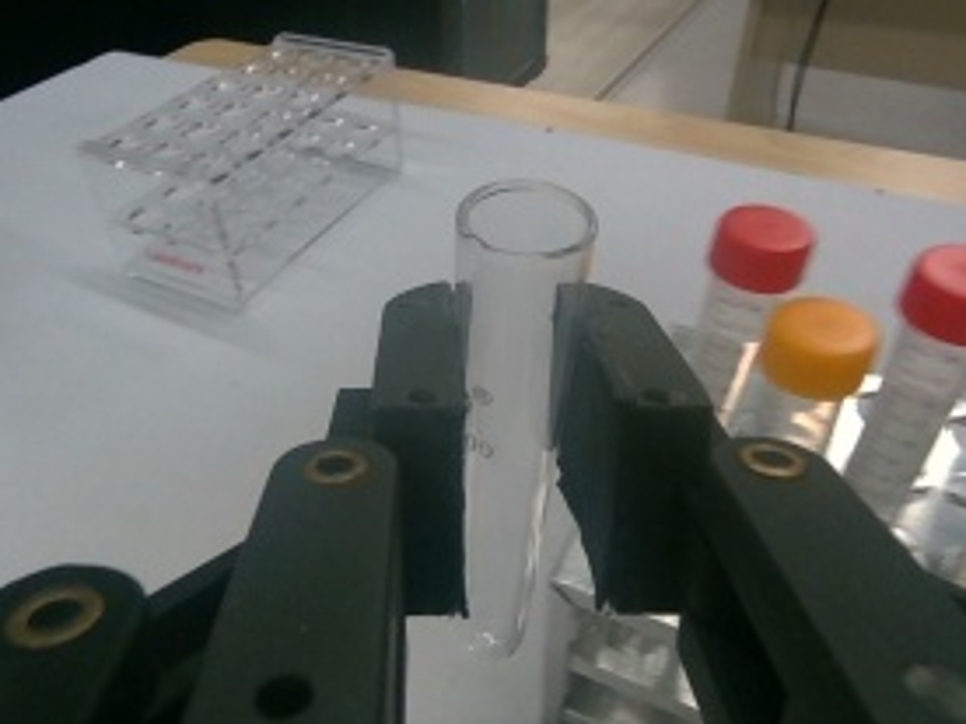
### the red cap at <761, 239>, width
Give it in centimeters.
1.9

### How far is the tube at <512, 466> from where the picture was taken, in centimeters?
9.5

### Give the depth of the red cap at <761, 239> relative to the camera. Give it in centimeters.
16.2

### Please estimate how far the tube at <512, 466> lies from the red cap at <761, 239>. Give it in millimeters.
97

